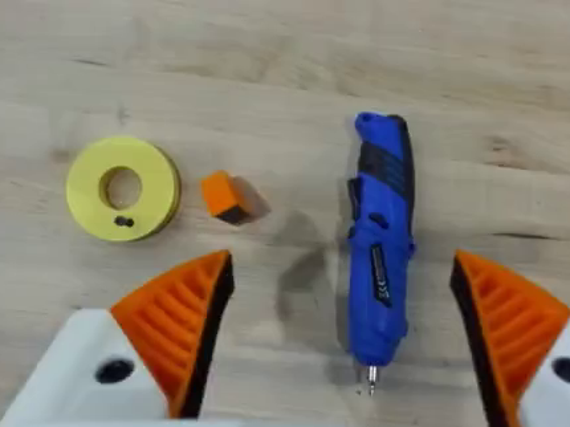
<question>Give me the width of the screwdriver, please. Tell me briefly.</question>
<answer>0.053 metres wide.</answer>
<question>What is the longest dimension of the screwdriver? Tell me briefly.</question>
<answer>About 0.202 metres.</answer>
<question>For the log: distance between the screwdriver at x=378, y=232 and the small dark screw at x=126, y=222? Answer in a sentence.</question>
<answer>It's about 0.206 metres.</answer>
